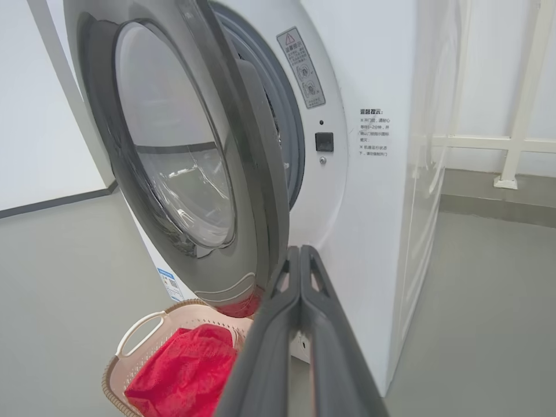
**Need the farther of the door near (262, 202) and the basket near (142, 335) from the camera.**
the basket

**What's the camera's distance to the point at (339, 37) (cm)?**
24.9 centimeters

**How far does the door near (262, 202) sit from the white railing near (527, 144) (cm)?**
96.0 centimeters

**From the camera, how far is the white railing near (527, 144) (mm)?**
791 millimeters

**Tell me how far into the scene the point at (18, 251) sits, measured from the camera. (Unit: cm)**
109.1 centimeters

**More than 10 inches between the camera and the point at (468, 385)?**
yes

